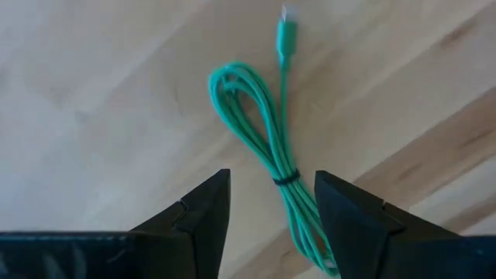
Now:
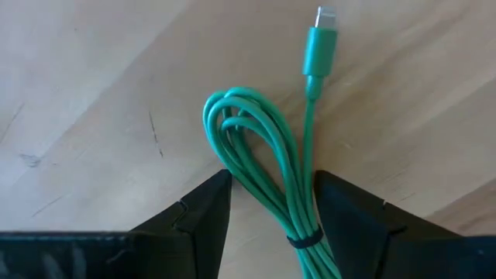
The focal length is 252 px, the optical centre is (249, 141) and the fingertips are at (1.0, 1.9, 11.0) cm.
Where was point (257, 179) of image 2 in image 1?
[250, 133]
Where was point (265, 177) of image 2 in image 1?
[256, 132]
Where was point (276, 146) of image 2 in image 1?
[263, 106]
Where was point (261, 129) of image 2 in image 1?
[252, 92]
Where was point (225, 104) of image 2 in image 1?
[225, 73]
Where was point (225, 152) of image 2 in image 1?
[227, 109]
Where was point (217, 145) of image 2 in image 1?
[219, 106]
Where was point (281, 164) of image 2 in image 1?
[267, 121]
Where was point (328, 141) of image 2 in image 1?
[301, 102]
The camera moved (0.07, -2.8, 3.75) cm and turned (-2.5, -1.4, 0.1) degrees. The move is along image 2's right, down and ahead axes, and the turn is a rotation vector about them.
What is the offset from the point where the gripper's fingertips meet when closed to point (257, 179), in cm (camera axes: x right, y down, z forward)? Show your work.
Same point in image 1: (250, 133)
Lens distortion: small
With the camera's turn undone = (250, 133) rotated by (2.5, 1.4, -0.1) degrees = (256, 122)
Disparity in y = 122 - 179 = -57 px
Pixels from centre = 122 - 141 = -19 px
Depth = (focal length * move down - pixels from centre * move ahead) / disparity = (252 * (-2.8) - (-19) * 3.75) / (-57) = (-705.6 - (-71.25)) / (-57) = -634.35 / (-57) = 11.1 cm
Right of the camera = (x - centre x) * depth / focal length = (257 - 249) * 11.1 / 252 = 0.4 cm
Down from the camera = (y - centre y) * depth / focal length = (179 - 141) * 11.1 / 252 = 1.7 cm
From the fingertips = (right, down, depth) - fingertips = (0.4, 1.7, 11.1) - (1.0, 1.9, 11.0) = (-0.6, -0.2, 0.1) cm
Between the fingers? yes
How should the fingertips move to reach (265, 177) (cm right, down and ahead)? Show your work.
Same point in image 1: (256, 132)
Lens distortion: small
With the camera's turn undone = (256, 132) rotated by (2.5, 1.4, -0.1) degrees = (262, 121)
Disparity in y = 121 - 177 = -56 px
Pixels from centre = 121 - 141 = -20 px
Depth = (focal length * move down - pixels from centre * move ahead) / disparity = (252 * (-2.8) - (-20) * 3.75) / (-56) = (-705.6 - (-75)) / (-56) = -630.6 / (-56) = 11.3 cm
Right of the camera = (x - centre x) * depth / focal length = (265 - 249) * 11.3 / 252 = 0.7 cm
Down from the camera = (y - centre y) * depth / focal length = (177 - 141) * 11.3 / 252 = 1.6 cm
From the fingertips = (right, down, depth) - fingertips = (0.7, 1.6, 11.3) - (1.0, 1.9, 11.0) = (-0.3, -0.3, 0.3) cm
Between the fingers? yes
